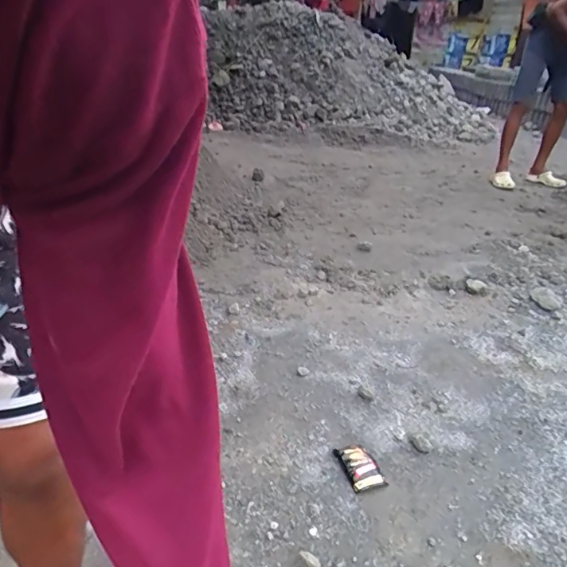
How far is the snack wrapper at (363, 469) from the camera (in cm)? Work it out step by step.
Opposite edges: (348, 446), (372, 489)
Real size ≈ 10.7 cm
Size in pixels = sqrt((372 - 348)^2 + (489 - 446)^2) = 49 px
Focal length ≈ 470 px
Depth = focal length * real size / size in pixels = 470 * 10.7 / 49 = 102.6 cm
